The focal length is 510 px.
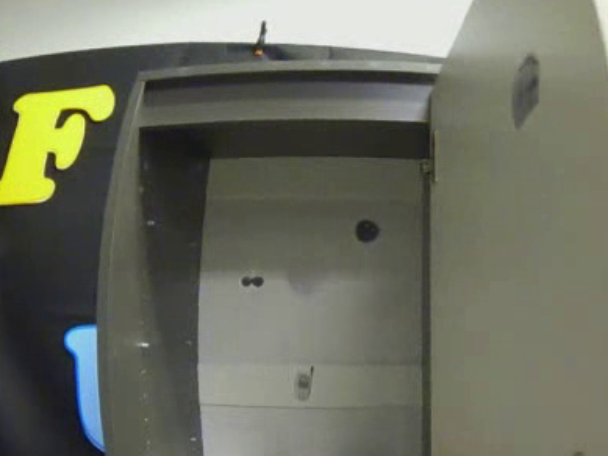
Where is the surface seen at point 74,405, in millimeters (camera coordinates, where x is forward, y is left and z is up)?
(856, 460, -347)

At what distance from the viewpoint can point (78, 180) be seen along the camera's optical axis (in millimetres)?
992

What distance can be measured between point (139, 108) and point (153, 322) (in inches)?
11.34

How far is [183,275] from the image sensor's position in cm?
71.6

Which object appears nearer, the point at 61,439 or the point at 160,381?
the point at 160,381

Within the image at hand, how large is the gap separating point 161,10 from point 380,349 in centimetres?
111.9

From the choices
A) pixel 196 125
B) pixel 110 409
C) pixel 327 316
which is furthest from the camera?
pixel 327 316

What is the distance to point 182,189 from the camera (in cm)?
71.8

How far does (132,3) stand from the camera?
4.013 feet

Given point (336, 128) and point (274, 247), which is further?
point (274, 247)

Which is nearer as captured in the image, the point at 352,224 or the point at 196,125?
the point at 196,125

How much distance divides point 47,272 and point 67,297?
0.078 metres

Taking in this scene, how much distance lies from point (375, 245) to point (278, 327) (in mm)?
203

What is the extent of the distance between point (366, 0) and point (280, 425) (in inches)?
44.46

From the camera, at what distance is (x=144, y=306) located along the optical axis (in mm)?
578

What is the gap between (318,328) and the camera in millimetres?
748

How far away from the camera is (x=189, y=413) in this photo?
67.7cm

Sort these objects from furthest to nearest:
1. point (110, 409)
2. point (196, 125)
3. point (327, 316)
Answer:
point (327, 316)
point (196, 125)
point (110, 409)

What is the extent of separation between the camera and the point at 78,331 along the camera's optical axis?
2.904 feet

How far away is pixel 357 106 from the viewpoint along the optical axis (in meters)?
0.578

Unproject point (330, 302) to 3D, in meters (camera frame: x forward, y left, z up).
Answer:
(0.758, -0.038, -0.126)

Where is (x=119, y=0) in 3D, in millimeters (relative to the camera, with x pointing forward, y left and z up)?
(1230, 556, 729)

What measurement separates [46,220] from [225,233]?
45.0 centimetres
